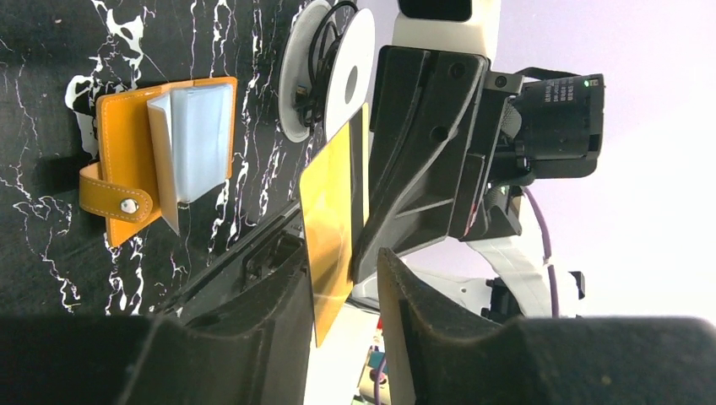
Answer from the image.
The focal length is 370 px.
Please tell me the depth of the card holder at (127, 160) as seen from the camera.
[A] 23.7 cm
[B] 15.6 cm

[A] 23.7 cm

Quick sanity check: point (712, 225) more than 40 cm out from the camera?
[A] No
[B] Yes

[B] Yes

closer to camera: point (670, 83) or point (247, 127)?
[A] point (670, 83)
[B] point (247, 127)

[B] point (247, 127)

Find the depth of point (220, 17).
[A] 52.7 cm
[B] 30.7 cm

[B] 30.7 cm

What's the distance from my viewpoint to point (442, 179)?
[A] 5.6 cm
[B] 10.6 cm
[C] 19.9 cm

[C] 19.9 cm

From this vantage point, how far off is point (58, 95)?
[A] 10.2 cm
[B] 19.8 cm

[B] 19.8 cm

